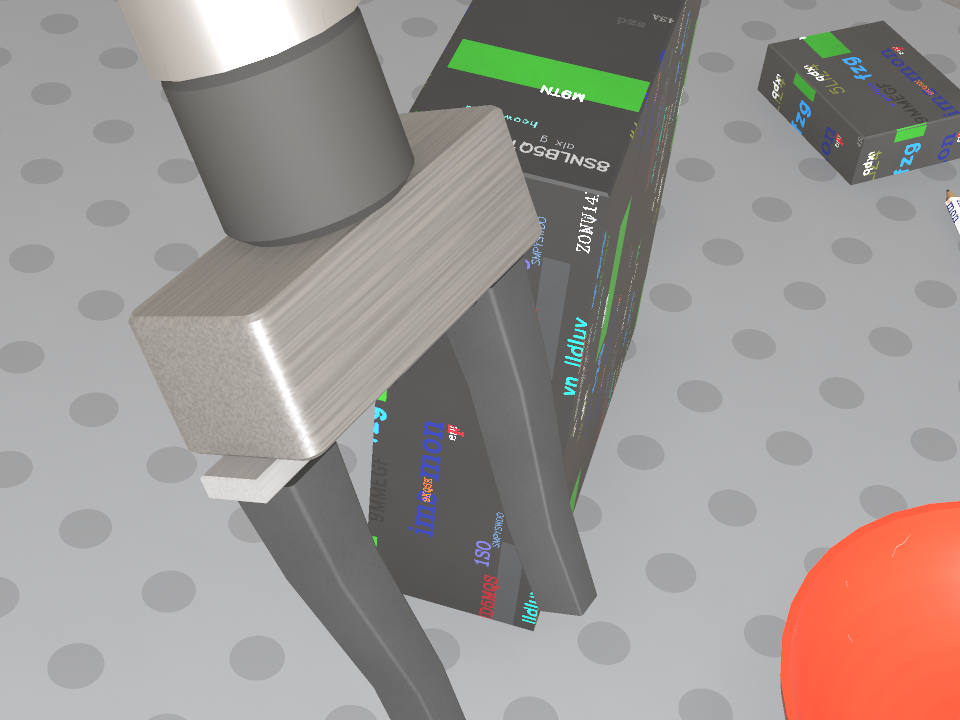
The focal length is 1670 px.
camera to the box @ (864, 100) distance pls about 781 mm
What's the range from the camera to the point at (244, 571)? about 585 mm
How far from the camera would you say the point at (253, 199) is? about 346 mm
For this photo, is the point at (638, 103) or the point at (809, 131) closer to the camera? the point at (638, 103)
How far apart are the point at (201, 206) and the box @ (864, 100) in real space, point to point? about 310 mm
